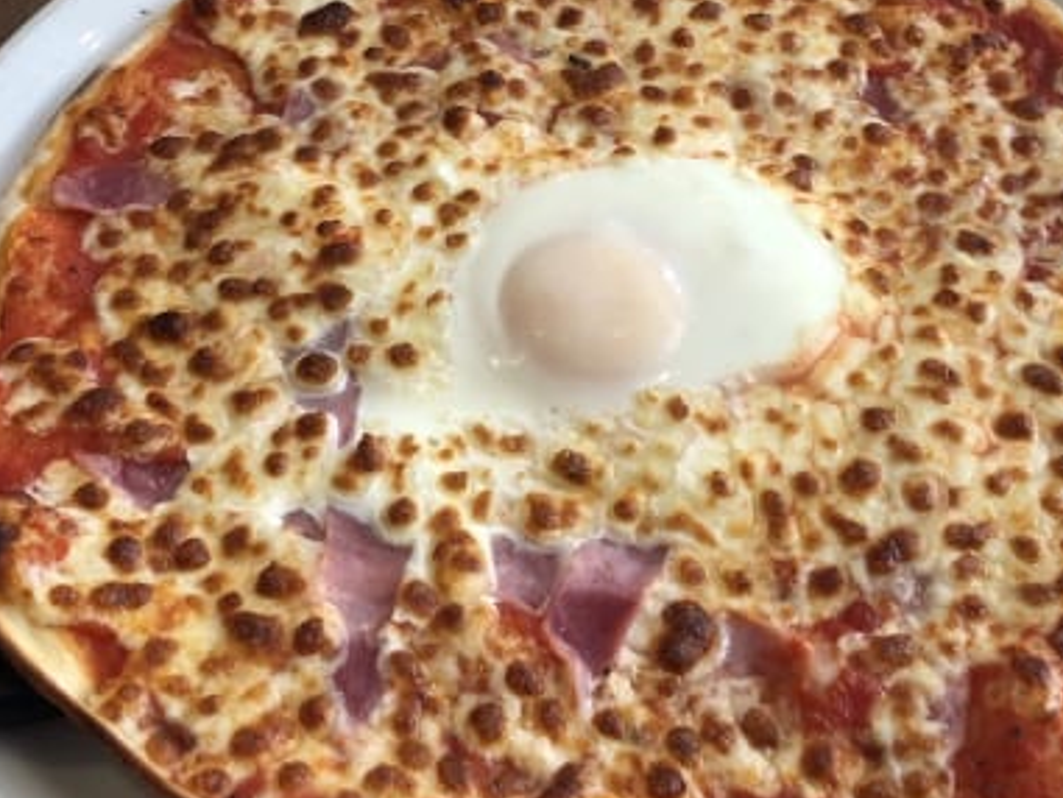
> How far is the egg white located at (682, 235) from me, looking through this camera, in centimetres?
56.3 cm.
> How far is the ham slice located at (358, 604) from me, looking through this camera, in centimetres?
51.4 cm.
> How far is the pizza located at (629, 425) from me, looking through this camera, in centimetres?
53.6 cm.
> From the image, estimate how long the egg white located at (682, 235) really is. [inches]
3.9 in.
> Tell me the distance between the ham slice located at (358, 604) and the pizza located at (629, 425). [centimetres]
6.6 cm.
